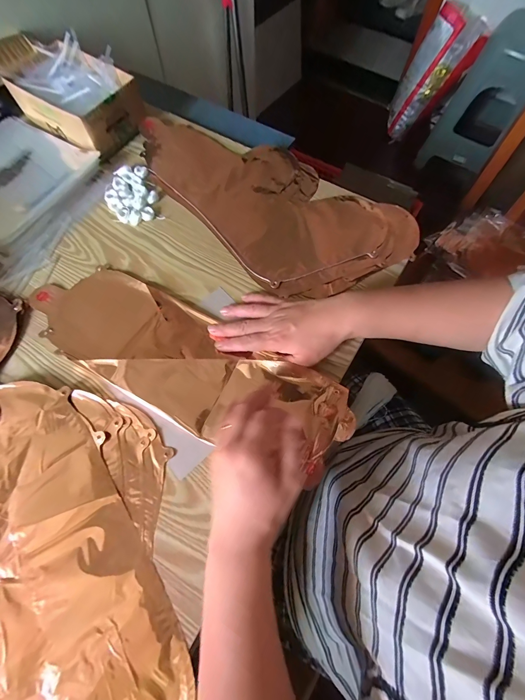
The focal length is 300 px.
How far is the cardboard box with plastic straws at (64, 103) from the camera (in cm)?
52.4
